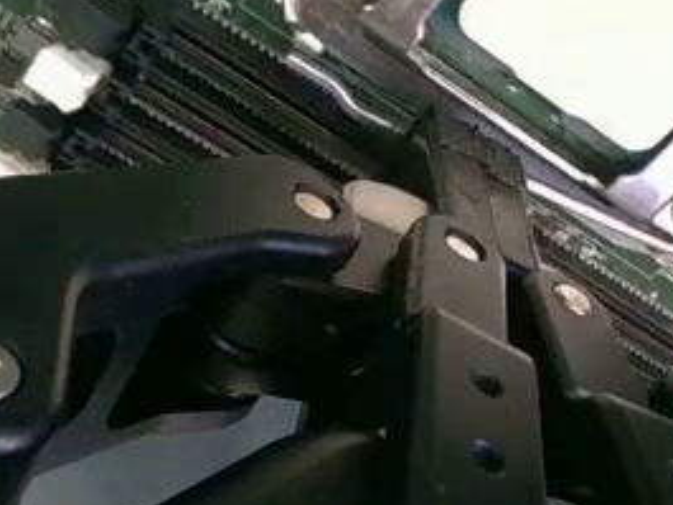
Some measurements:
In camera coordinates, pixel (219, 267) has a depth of 101 mm.
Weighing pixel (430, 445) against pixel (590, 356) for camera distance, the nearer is pixel (430, 445).
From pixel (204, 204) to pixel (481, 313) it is 32 mm.
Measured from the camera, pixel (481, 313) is 110 mm away.
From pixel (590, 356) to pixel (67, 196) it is 61 mm.
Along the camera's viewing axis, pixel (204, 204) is 105 mm out.
